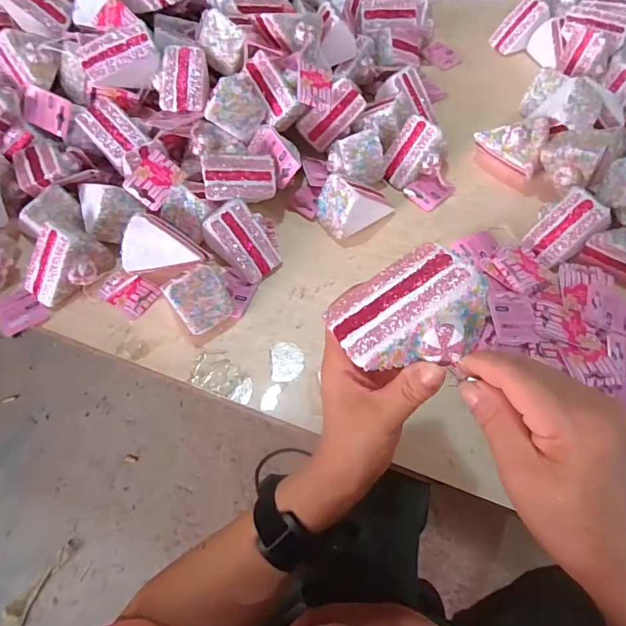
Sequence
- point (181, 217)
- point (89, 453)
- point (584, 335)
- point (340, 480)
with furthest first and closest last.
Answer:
point (89, 453) → point (181, 217) → point (584, 335) → point (340, 480)

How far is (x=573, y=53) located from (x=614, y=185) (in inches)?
11.22

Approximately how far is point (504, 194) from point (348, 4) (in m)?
0.41

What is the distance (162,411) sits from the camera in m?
1.13

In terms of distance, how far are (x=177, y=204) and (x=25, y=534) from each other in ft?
3.08

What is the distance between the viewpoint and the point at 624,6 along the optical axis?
63.0cm

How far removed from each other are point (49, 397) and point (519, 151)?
119.7cm

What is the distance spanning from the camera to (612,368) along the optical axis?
0.42 meters

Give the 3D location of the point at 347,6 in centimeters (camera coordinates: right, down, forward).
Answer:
(5.4, -49.1, 67.9)

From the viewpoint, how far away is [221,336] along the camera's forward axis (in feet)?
1.59

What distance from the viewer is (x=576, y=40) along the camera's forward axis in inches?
23.33

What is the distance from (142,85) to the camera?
0.56 metres

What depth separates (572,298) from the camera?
46.6cm

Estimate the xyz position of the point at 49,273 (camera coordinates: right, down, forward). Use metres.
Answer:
(-0.293, -0.045, 0.496)

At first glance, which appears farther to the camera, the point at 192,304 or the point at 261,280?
the point at 261,280

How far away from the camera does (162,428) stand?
3.658 feet

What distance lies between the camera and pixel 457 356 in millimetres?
249

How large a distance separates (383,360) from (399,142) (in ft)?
1.35

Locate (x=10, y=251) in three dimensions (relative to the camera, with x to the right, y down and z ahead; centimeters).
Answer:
(-36.0, -7.3, 53.2)

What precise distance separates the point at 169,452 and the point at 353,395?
0.95 m

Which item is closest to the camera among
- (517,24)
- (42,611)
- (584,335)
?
(584,335)

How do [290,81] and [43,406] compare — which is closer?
[290,81]

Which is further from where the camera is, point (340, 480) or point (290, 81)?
point (290, 81)
